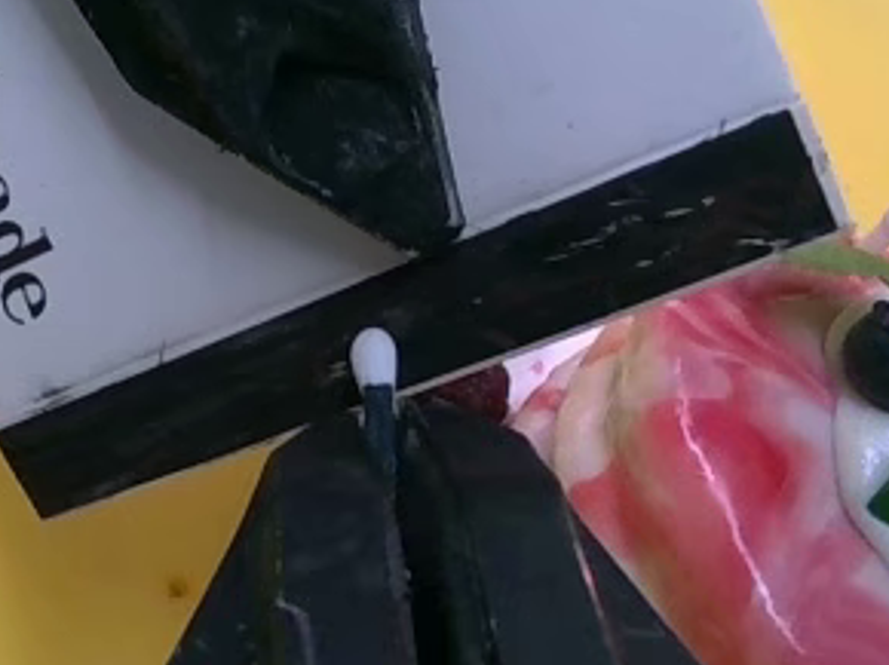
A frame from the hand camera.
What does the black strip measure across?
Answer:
I'd put it at 1.1 cm.
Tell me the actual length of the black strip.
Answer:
8.5 cm end to end.
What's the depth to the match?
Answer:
About 11.2 cm.
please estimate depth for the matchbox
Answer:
Depth: 12.2 cm.
